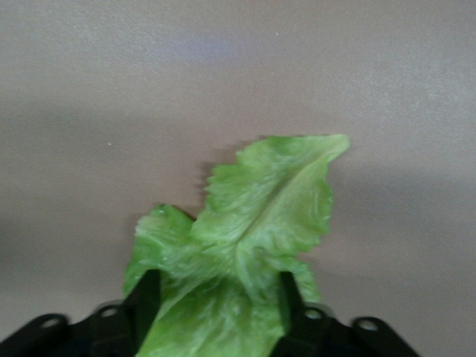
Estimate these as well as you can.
how far should the hand go to the side and up or down to be in front of the lettuce leaf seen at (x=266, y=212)
right: 24mm, then up: 45mm
For this image, determine the depth of the lettuce leaf.
around 144mm
